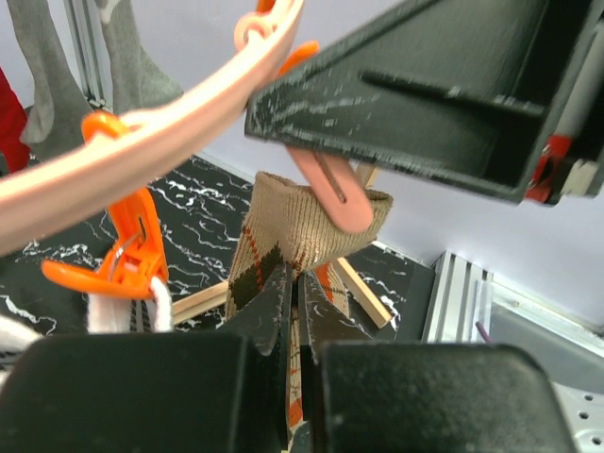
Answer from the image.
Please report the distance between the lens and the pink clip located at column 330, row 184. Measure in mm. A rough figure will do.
123

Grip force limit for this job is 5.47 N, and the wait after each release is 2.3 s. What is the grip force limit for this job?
The grip force limit is 5.47 N.

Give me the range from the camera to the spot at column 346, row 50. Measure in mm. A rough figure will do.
103

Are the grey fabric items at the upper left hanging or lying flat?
Hanging

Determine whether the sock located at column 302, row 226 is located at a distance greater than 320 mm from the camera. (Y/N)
N

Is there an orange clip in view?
Yes, there is.

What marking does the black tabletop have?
White marble-like veins

